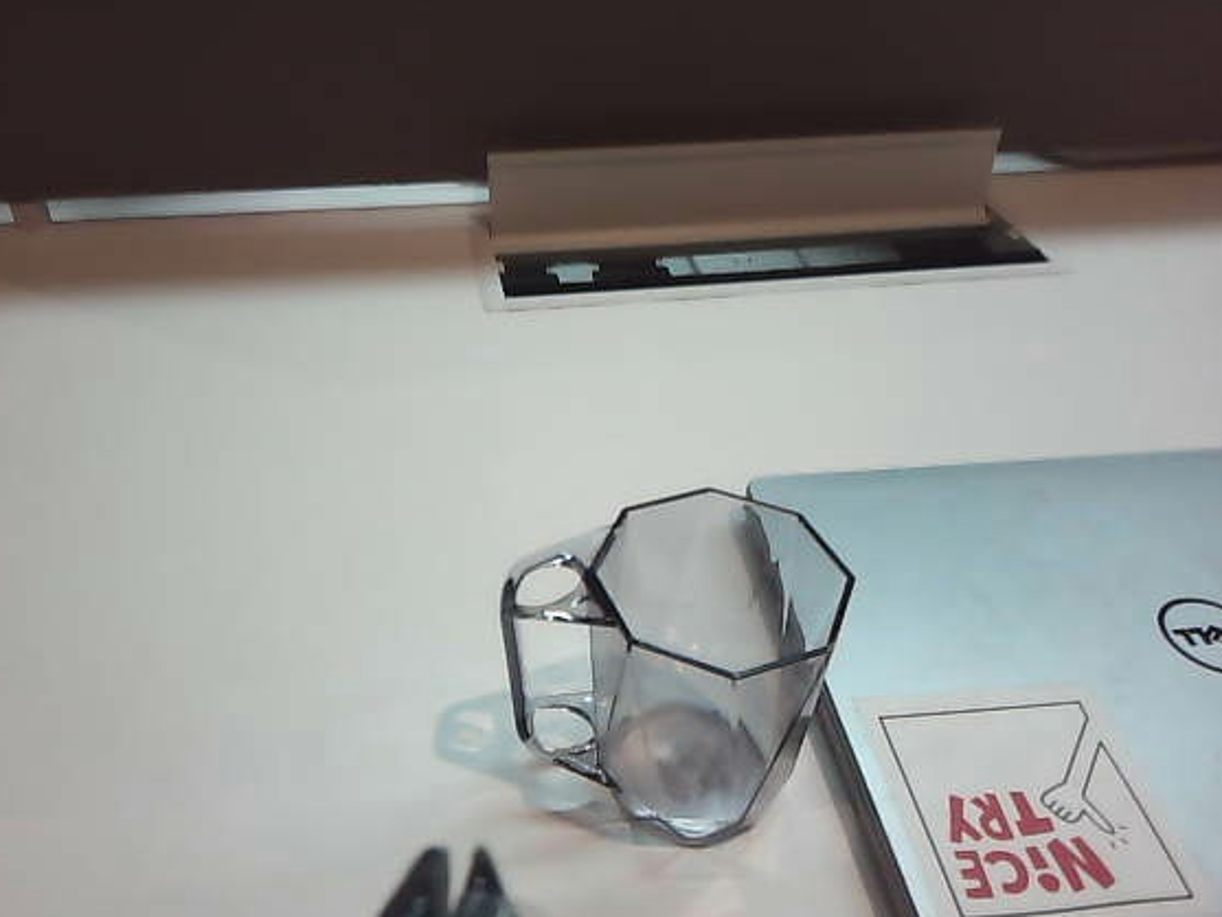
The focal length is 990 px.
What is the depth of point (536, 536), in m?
0.47
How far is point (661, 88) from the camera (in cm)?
69.4
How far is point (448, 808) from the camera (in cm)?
36.0
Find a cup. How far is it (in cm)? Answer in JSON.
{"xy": [663, 672], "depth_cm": 28.7}
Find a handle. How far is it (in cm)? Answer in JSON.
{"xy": [586, 610], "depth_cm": 31.3}
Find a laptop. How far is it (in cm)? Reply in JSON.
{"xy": [1030, 714], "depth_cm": 37.0}
